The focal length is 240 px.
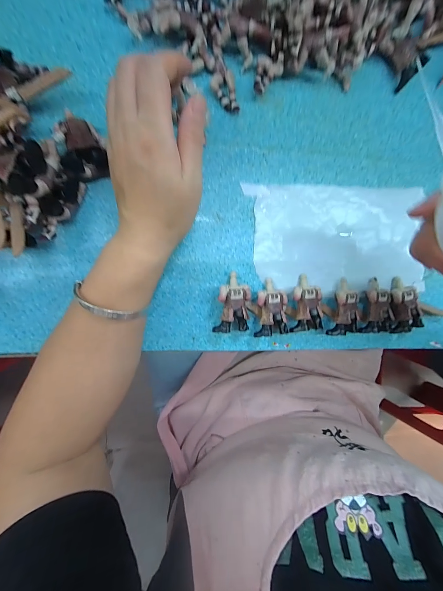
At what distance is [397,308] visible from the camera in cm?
25.8

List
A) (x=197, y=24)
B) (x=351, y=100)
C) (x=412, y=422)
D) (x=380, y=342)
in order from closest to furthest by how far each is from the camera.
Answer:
(x=197, y=24), (x=351, y=100), (x=380, y=342), (x=412, y=422)

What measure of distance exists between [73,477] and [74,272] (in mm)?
177

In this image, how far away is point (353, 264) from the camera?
0.871 ft

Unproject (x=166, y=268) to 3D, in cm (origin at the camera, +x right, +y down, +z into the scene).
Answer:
(-5.6, -2.8, 24.2)

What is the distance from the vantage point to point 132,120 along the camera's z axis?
15.6 cm

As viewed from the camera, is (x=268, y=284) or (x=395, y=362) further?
(x=395, y=362)

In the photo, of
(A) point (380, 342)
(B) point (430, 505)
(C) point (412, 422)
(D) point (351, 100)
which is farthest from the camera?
(C) point (412, 422)

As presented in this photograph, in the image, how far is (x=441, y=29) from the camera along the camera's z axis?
228mm

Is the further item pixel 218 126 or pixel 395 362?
pixel 395 362

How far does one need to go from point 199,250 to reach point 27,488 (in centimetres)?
23.7

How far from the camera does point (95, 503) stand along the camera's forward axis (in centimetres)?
19.2

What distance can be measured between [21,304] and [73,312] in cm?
7.4

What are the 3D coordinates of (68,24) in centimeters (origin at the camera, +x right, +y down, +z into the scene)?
(-13.4, -23.7, 20.7)

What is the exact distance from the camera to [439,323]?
0.283 m

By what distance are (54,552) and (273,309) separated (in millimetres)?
244

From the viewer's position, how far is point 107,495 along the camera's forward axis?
7.87 inches

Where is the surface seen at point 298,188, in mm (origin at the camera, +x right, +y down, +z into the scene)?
(81, -112, 248)

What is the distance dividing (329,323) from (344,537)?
176 millimetres

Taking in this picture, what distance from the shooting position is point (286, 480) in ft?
0.633

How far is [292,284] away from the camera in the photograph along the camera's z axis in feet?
0.845

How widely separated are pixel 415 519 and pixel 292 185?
296mm

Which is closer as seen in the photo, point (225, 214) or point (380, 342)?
point (225, 214)
